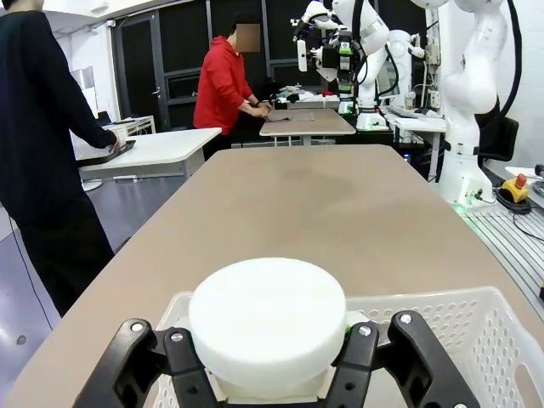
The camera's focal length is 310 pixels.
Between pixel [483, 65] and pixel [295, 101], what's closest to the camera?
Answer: pixel [483, 65]
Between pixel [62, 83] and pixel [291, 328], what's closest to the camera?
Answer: pixel [291, 328]
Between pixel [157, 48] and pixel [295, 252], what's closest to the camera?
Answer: pixel [295, 252]
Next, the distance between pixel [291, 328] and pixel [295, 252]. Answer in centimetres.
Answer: 35.1
